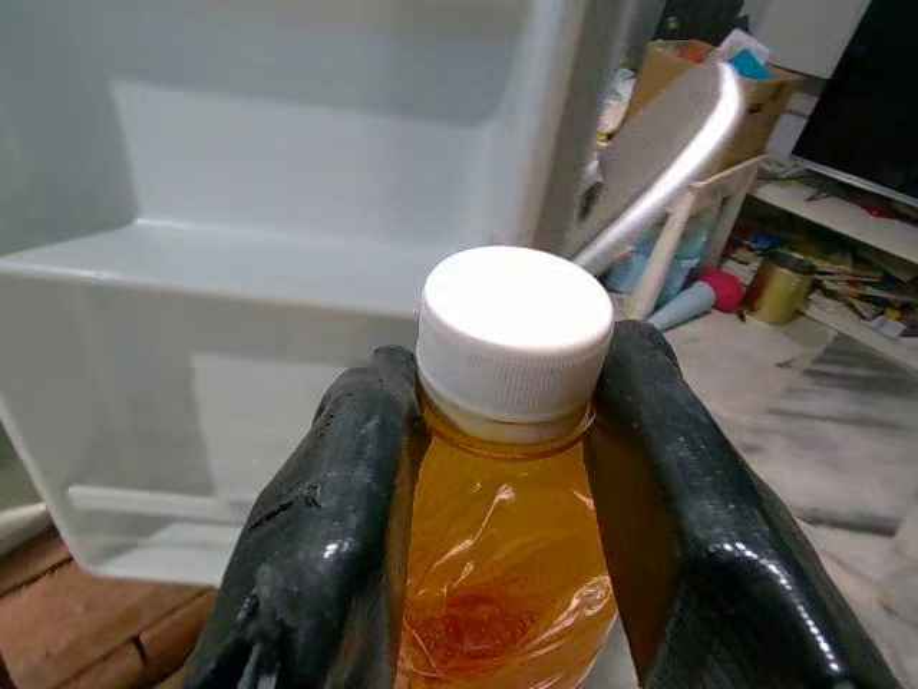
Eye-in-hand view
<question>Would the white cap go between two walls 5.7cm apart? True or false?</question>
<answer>True.</answer>
